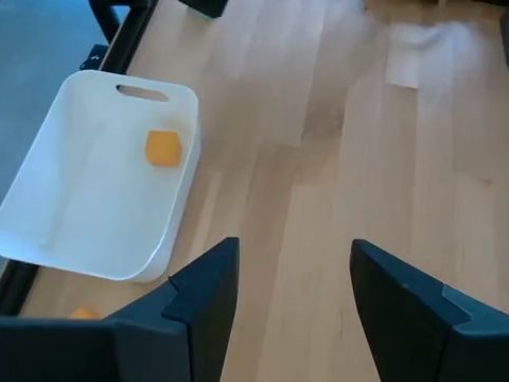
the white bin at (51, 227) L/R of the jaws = Left
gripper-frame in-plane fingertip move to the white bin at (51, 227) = Left by 24.0 cm, then down by 10.2 cm
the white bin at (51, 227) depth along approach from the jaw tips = 23.4 cm
